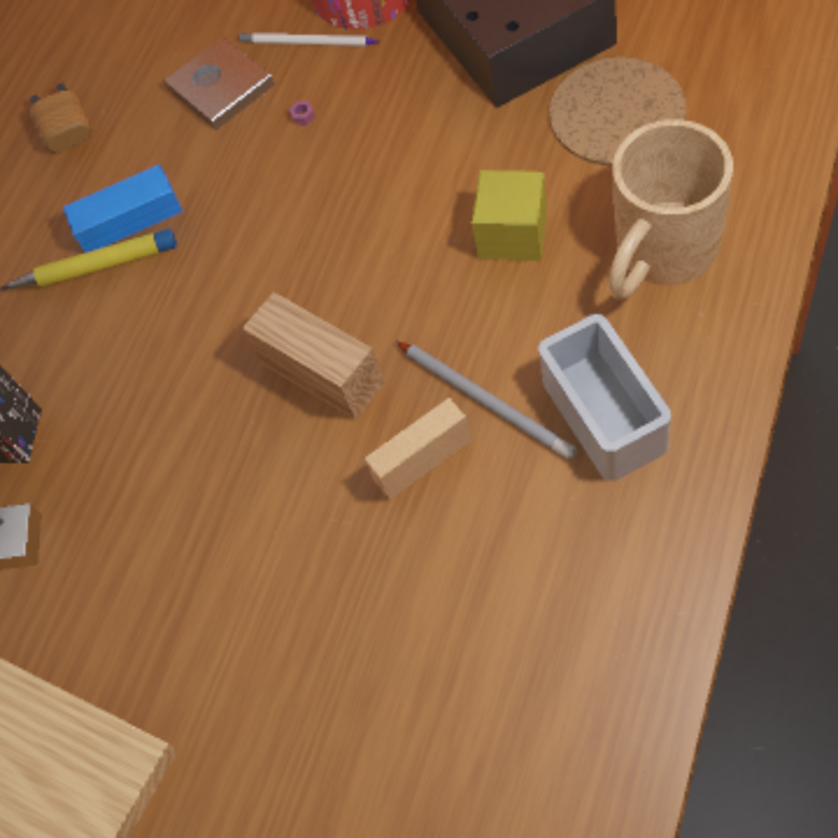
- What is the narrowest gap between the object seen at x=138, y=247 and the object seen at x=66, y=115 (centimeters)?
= 11
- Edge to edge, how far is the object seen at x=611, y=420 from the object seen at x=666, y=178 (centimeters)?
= 2
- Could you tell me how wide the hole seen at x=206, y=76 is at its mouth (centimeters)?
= 2
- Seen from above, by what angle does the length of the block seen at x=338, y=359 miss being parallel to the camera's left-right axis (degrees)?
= 36
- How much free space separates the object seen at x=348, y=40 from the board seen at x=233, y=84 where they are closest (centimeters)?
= 1
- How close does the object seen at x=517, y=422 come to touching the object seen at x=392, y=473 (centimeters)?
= 2
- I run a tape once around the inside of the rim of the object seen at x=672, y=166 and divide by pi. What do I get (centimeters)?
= 6
